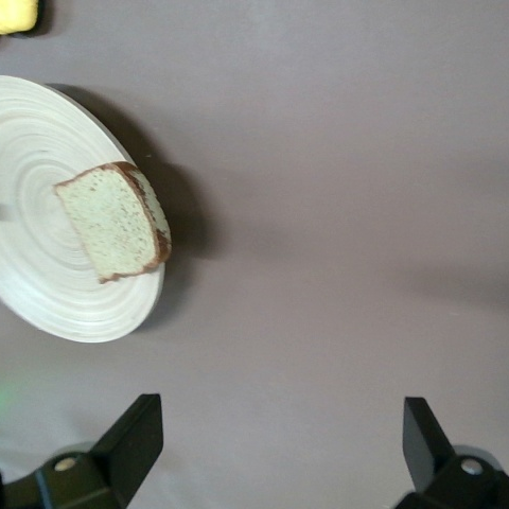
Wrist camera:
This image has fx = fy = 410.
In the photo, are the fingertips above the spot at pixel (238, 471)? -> Yes.
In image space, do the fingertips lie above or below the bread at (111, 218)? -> In the camera image, the fingertips are below the bread at (111, 218).
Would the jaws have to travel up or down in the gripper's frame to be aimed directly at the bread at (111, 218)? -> It's up in the gripper's frame.
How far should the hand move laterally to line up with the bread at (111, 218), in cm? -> Roughly 18.0 centimeters left for the bread at (111, 218).
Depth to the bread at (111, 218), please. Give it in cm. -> The bread at (111, 218) sits about 39.1 centimeters away.
